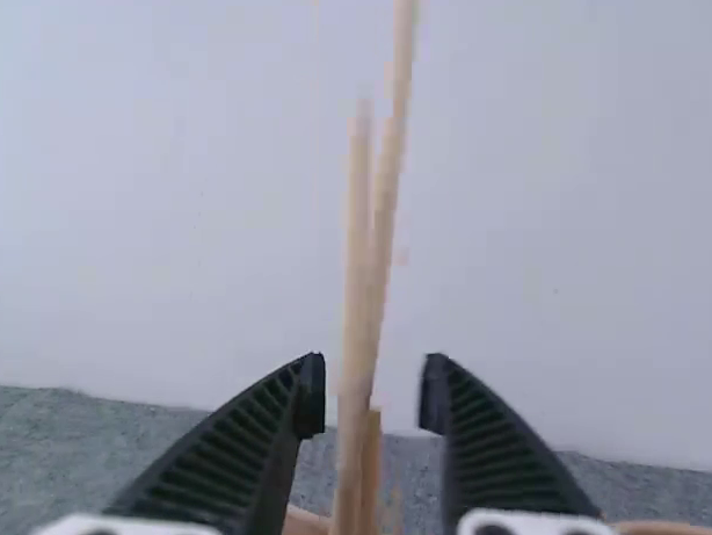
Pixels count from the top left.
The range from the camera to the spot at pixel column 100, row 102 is 0.432 m.
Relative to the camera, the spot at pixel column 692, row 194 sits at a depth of 0.399 m.
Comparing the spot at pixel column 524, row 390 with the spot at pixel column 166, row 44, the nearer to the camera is the spot at pixel column 166, row 44.
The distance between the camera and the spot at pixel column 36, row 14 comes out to 0.408 m.
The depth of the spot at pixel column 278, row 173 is 0.437 m.
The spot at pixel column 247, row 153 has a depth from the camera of 0.433 m.
